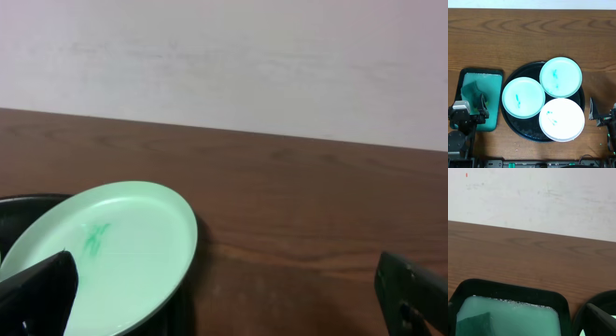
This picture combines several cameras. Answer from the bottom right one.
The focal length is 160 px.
Kindly provide the distance between the spot at x=448, y=249 and the teal tray at x=508, y=291. Report lengths in mm. -> 236 mm
How far off is the teal tray at x=508, y=291 from whoever took this picture (mm)? -> 290 mm
Checking: how far is the spot at x=559, y=280 from the spot at x=509, y=218 (mm)? -> 302 mm
I want to know how far the spot at x=611, y=225 is from the camera. Report lengths in mm. -> 608 mm
Distance from the spot at x=463, y=185 to the spot at x=460, y=257 (mm)? -> 259 mm
